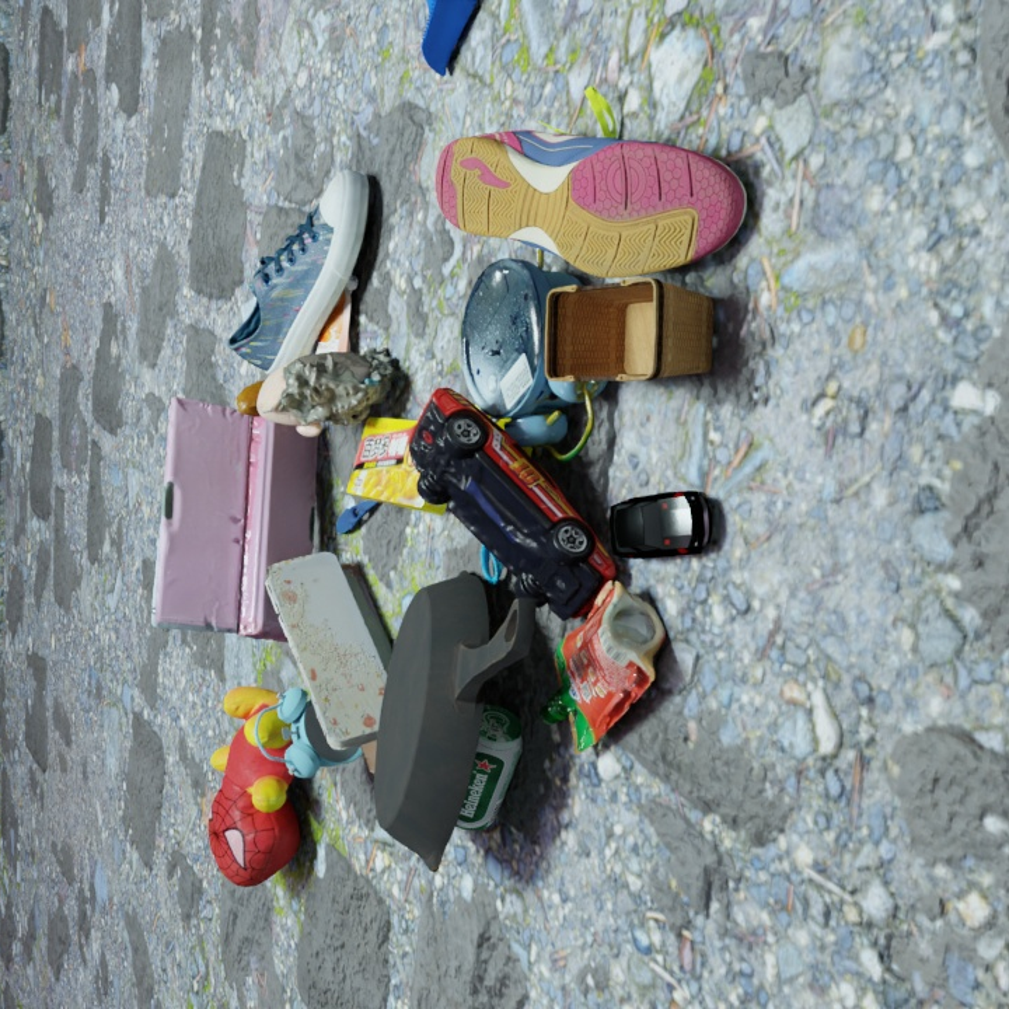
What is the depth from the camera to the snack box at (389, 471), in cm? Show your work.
Edges: (368, 419), (442, 513)
Physical span across the view ≈ 10.7 cm
Span in pixels = √((442 − 368)² + (513 − 419)²) = 120 px
Focal length ≈ 1290 px
Depth = focal length × physical span / span in pixels = 1290 × 10.7 / 120 = 115.0 cm
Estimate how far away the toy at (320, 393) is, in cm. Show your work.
Edges: (241, 412), (399, 367)
Physical span across the view ≈ 15.5 cm
Span in pixels = √((399 − 241)² + (412 − 367)²) = 164 px
Depth = focal length × physical span / span in pixels = 1290 × 15.5 / 164 = 121.9 cm
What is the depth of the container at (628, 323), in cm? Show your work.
Edges: (545, 329), (714, 329)
Physical span across the view ≈ 11.0 cm
Span in pixels = 714 − 545 = 169 px
Depth = focal length × physical span / span in pixels = 1290 × 11.0 / 169 = 84.0 cm
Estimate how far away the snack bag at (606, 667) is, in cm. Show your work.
Edges: (646, 600), (552, 723)
Physical span across the view ≈ 11.0 cm
Span in pixels = √((646 − 552)² + (723 − 600)²) = 155 px
Depth = focal length × physical span / span in pixels = 1290 × 11.0 / 155 = 91.5 cm
